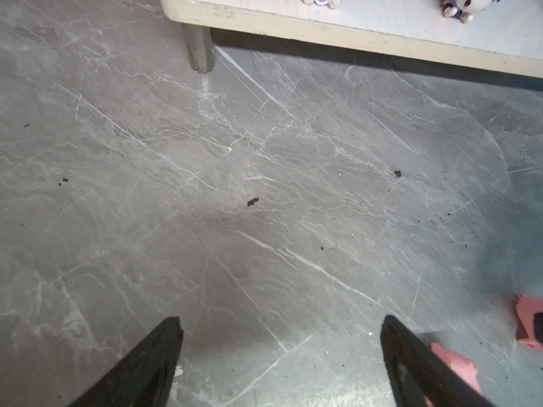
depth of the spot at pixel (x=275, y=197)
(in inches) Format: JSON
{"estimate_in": 7.5}
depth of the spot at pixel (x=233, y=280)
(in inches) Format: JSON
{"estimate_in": 6.6}
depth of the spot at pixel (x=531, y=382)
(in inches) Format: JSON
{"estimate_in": 7.0}
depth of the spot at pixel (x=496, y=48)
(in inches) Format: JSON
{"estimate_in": 7.5}
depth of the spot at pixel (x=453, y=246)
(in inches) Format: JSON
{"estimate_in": 8.0}
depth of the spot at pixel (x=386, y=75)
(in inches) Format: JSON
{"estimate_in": 9.9}
